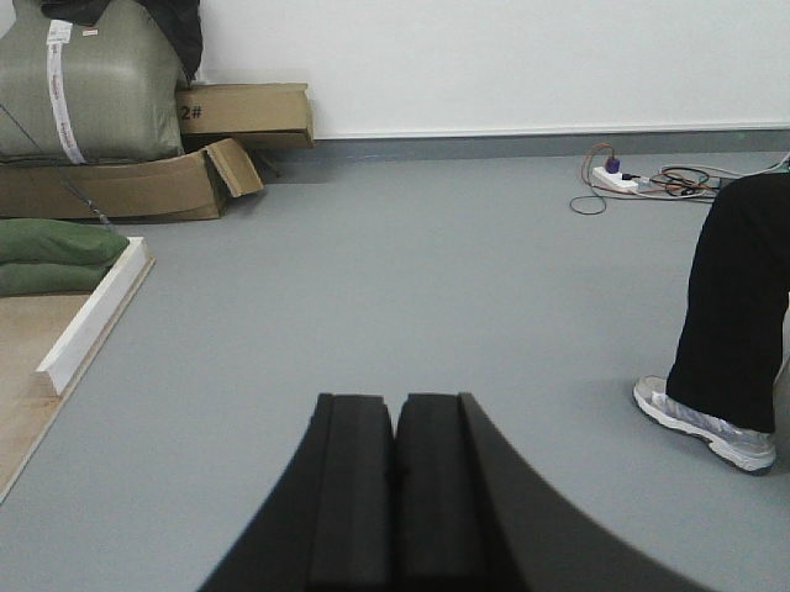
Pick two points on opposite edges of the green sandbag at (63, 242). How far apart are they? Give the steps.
Physical size ~ 13.1 cm
Edge pixels: (63, 263), (64, 221)
Size in the image = sqrt((64 - 63)**2 + (263 - 221)**2) = 42 px
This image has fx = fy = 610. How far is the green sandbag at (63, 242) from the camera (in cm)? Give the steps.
Depth = focal length * physical size / size in the image = 610 * 13.1 / 42 = 190.3 cm
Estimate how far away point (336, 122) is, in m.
2.663
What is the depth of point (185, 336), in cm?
166.1
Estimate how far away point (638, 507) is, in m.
1.169
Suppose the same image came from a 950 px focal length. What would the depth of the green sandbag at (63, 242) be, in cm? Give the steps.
Depth = focal length * physical size / size in the image = 950 * 13.1 / 42 = 296.3 cm
